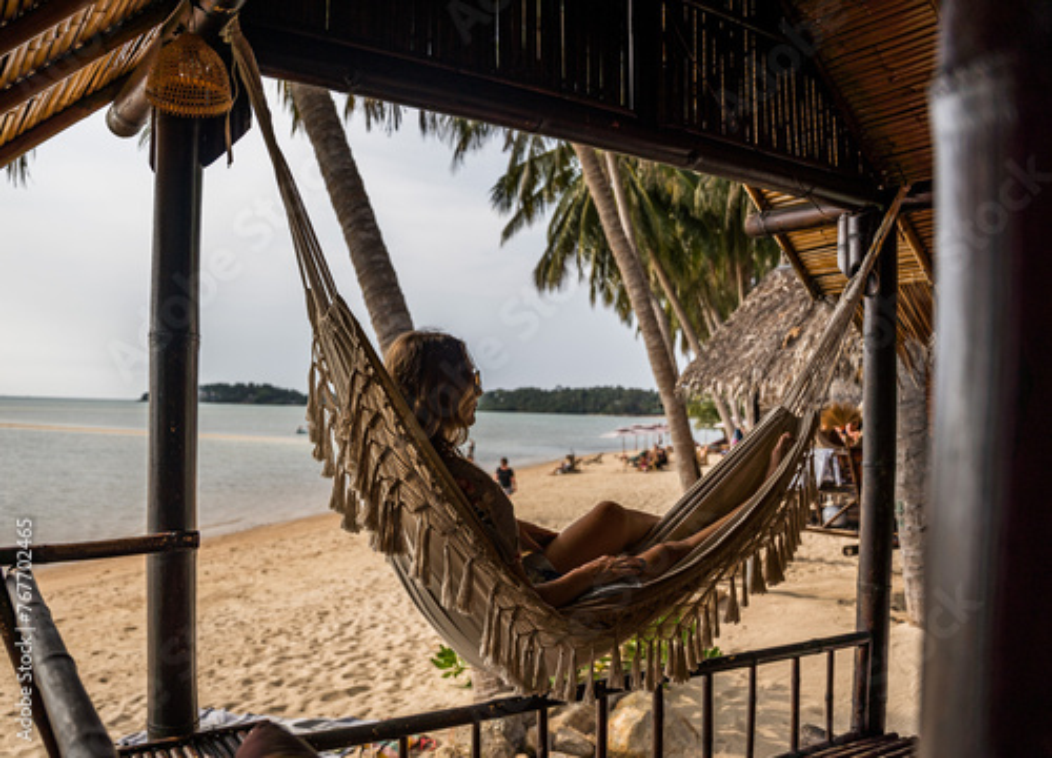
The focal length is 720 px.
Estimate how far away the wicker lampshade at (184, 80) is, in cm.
121.6
